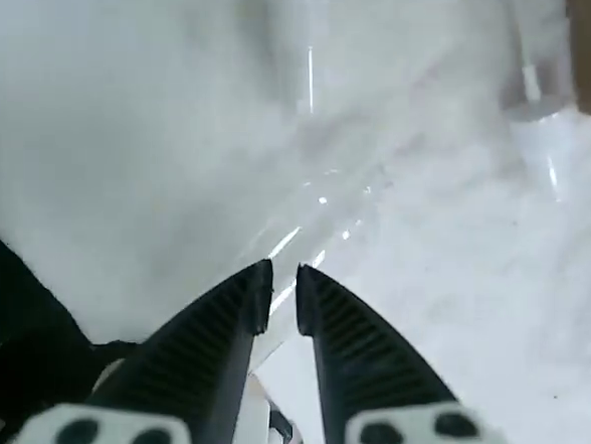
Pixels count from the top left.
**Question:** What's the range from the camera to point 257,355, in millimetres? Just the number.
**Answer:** 223

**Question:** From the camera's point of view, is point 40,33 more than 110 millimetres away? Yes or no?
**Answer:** yes

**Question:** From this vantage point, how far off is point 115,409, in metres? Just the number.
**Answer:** 0.081

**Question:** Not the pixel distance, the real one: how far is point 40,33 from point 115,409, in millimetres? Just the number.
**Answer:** 160

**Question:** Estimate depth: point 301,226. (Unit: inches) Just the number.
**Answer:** 8.0

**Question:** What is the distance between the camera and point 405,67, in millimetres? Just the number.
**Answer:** 183

